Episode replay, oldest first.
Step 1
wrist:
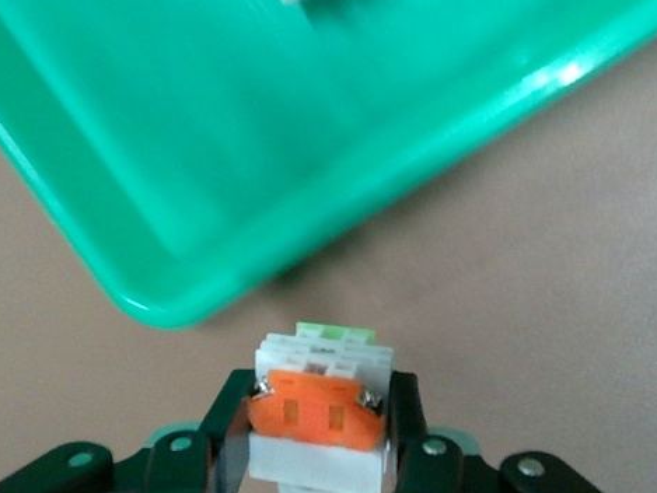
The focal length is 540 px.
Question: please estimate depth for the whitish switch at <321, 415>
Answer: About 13.6 centimeters

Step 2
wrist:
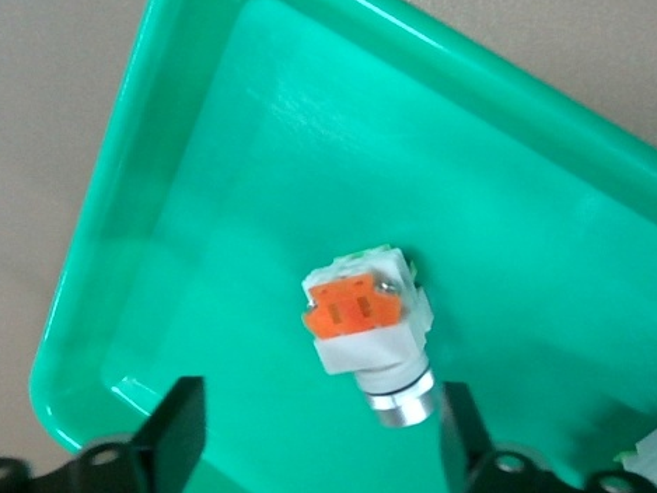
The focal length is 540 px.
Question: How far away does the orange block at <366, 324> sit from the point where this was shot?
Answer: About 18.8 centimeters

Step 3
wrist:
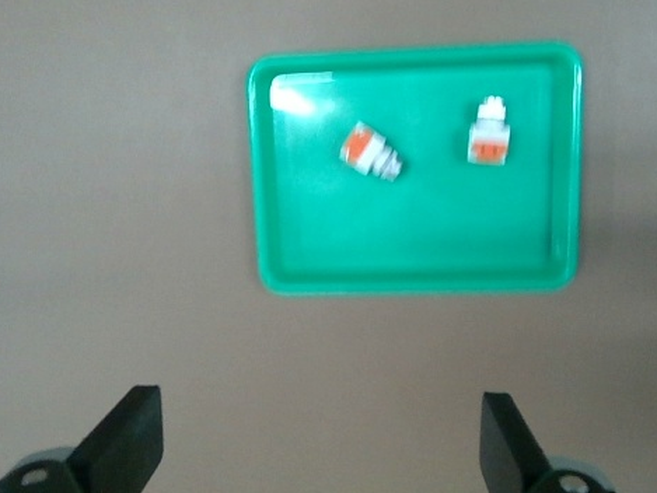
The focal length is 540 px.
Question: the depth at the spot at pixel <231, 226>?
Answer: About 61.5 centimeters

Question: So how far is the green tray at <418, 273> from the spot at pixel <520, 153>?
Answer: About 16.9 centimeters

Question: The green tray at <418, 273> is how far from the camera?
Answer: About 59.8 centimeters

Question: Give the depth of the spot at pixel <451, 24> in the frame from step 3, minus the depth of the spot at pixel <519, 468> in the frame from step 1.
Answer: 42.9 centimeters

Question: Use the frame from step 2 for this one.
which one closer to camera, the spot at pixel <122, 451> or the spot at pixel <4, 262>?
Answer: The spot at pixel <122, 451>

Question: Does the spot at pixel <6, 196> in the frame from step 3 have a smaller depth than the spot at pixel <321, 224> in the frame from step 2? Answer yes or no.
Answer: No

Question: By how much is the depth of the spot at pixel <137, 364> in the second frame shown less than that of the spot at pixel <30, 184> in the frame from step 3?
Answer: 35.4 centimeters

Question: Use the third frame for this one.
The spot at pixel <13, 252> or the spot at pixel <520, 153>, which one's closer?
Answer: The spot at pixel <520, 153>

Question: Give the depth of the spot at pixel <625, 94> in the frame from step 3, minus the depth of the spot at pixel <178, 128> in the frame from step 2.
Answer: 31.9 centimeters

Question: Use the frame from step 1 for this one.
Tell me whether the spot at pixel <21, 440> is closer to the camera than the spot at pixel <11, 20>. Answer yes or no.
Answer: No

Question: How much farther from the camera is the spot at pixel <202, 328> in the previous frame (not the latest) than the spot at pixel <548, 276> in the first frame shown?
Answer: 5.2 centimeters

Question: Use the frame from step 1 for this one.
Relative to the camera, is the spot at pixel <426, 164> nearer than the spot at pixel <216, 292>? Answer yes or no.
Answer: Yes

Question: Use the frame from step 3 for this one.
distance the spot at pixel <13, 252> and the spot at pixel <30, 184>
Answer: About 8.6 centimeters

